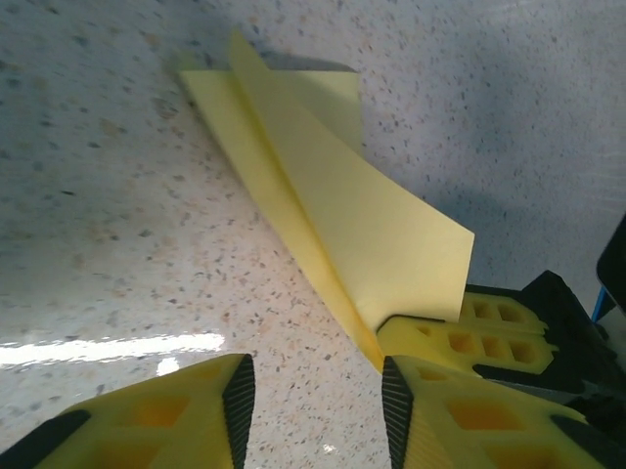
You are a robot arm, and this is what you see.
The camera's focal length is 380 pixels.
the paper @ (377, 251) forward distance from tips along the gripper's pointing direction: 5.6 centimeters
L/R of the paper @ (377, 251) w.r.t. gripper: right
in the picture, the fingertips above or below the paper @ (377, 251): below
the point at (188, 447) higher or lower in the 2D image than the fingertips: lower
